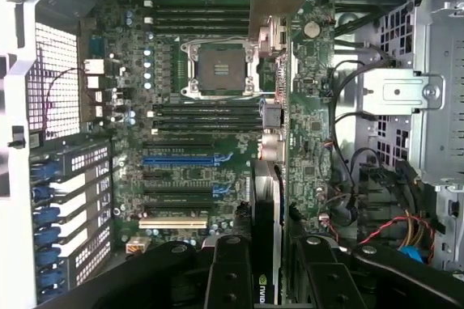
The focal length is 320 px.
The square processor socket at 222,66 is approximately 61 mm in width.
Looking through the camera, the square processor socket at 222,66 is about 404 mm away.
